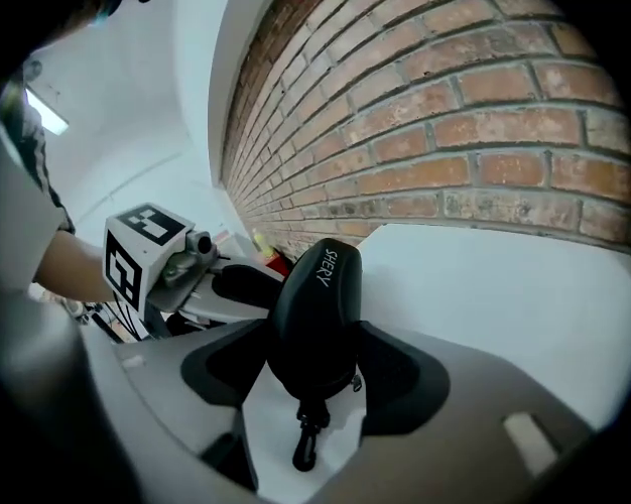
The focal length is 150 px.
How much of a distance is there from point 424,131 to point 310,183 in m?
0.355

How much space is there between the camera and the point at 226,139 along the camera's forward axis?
865 mm

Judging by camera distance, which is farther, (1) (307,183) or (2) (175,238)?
(1) (307,183)

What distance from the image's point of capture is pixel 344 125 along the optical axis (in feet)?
0.895

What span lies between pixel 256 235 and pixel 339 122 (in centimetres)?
88.6

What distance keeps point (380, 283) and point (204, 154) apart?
5.542ft

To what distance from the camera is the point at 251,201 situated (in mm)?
1106

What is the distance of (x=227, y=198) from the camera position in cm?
195.6

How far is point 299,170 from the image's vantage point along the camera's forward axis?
0.475 meters

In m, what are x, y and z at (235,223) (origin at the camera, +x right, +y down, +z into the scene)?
(-1.200, -0.429, 2.100)

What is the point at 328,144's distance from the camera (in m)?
0.334

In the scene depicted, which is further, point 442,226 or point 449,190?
point 442,226

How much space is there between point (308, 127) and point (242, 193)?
1074 millimetres

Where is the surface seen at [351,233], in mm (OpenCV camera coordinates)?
(109, -57, 453)

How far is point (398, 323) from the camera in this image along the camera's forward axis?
5.55 inches

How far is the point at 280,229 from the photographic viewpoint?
91.1 cm

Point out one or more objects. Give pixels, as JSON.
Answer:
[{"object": "small black clip", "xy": [306, 439]}]

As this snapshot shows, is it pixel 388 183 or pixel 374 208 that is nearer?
pixel 388 183
